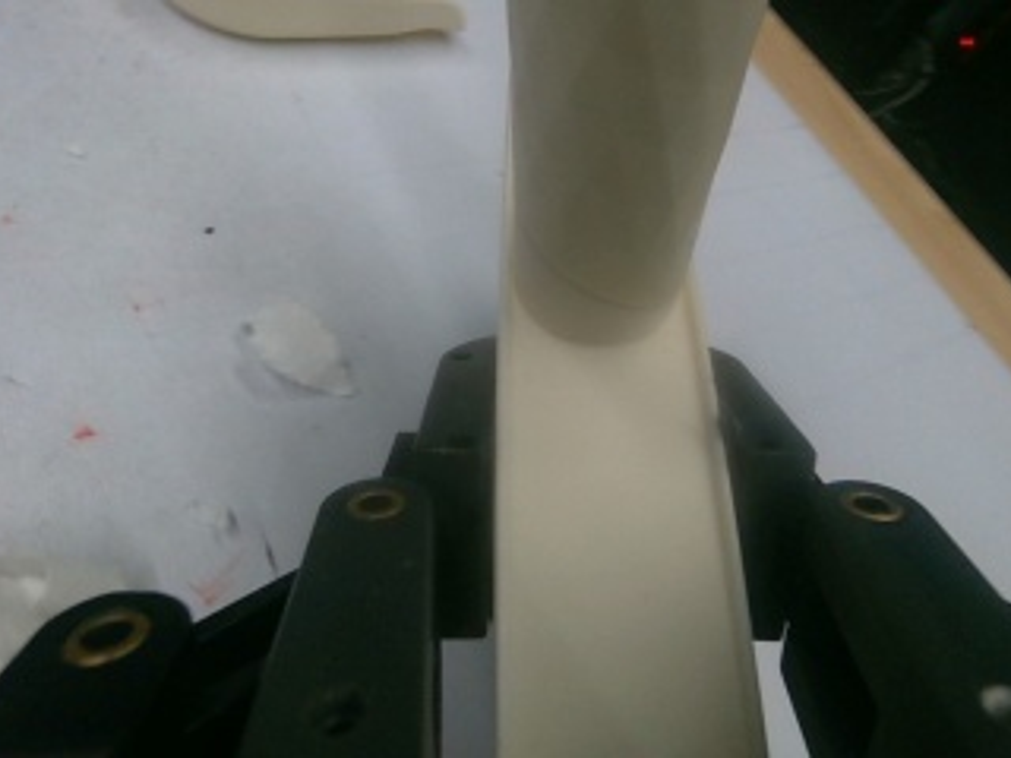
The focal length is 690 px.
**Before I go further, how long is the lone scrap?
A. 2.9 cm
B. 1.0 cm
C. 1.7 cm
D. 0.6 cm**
A

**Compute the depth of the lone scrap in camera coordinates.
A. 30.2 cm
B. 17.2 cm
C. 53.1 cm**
B

